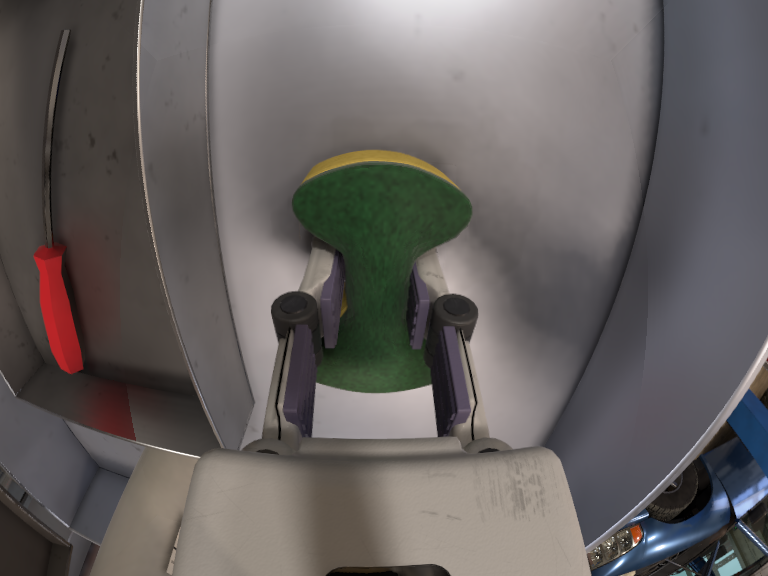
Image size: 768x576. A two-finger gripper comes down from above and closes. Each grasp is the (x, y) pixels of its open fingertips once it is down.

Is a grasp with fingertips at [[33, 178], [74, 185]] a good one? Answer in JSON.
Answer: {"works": false, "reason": "off_balance"}

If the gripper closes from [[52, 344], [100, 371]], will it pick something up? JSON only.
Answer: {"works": false, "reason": "off_balance"}

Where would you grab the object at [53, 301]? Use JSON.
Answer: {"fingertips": [[38, 244], [79, 261]]}

